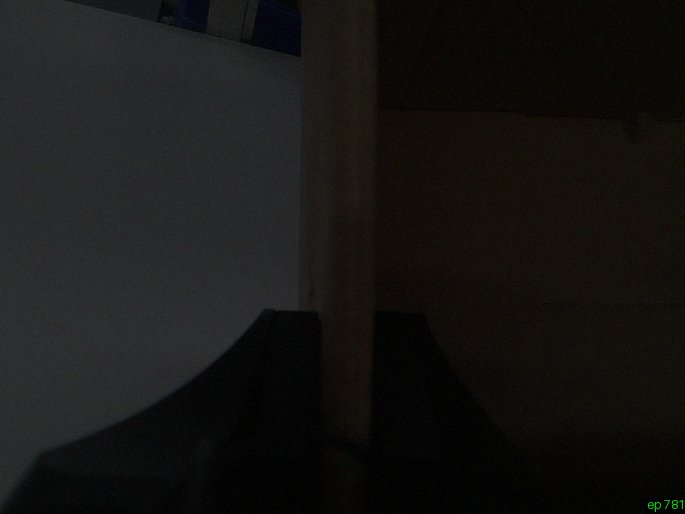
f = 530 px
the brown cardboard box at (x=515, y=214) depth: 13 inches
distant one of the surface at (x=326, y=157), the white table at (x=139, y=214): the white table at (x=139, y=214)
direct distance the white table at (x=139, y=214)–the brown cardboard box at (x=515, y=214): 13 inches
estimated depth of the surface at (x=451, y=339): 12 inches
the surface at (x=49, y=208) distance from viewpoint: 18 inches
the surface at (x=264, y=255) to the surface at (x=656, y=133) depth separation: 4 inches
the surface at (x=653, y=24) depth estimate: 10 inches
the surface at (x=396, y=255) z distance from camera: 13 inches
